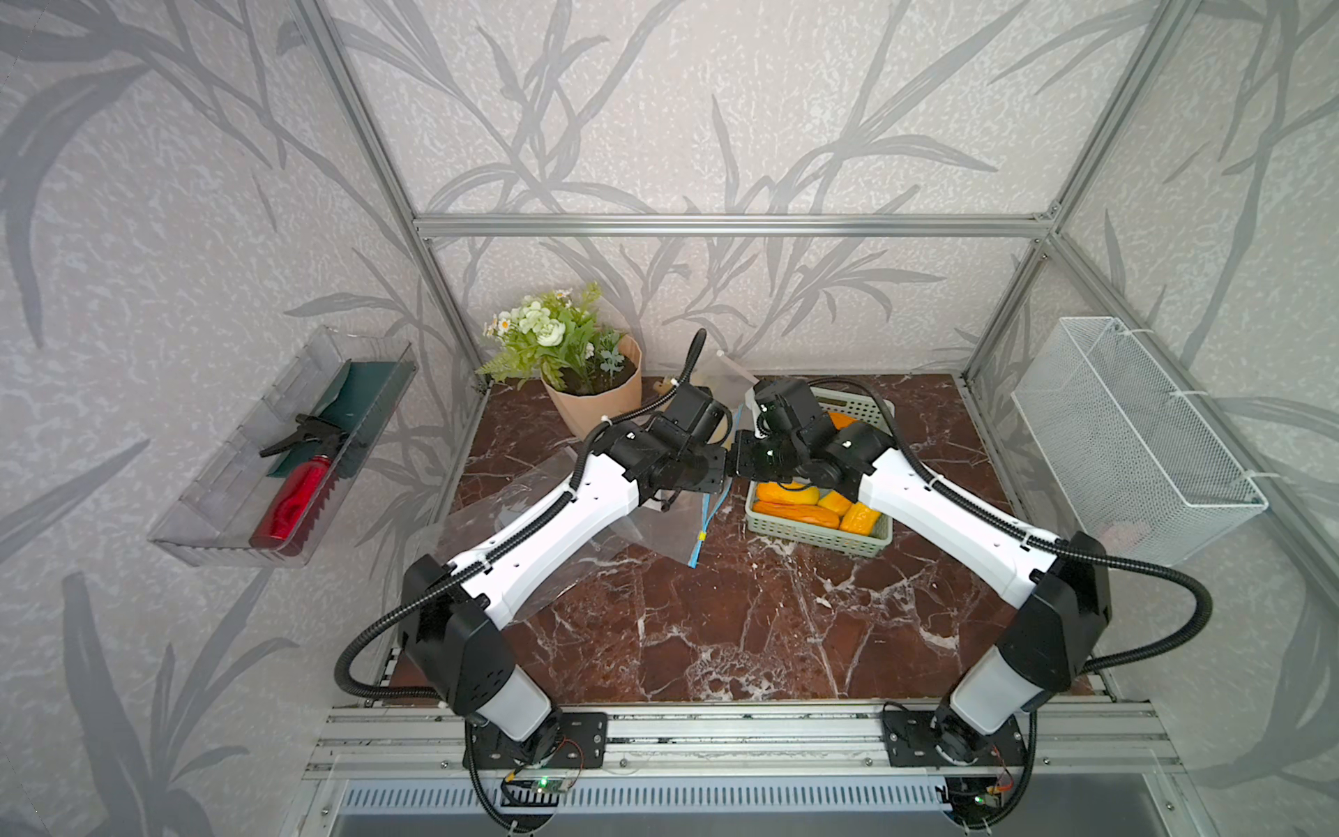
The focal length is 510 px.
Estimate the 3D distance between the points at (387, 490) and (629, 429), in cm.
61.4
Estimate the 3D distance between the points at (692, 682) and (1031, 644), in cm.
51.3
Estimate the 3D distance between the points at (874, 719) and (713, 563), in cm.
34.7
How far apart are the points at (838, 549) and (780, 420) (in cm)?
42.1
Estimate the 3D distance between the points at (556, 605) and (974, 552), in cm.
67.8
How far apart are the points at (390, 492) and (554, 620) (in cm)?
38.3
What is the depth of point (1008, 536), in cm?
46.8
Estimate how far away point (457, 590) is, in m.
0.427
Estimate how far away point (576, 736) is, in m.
0.743
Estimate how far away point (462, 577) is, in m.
0.425
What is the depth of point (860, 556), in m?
0.937
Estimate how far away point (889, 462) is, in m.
0.552
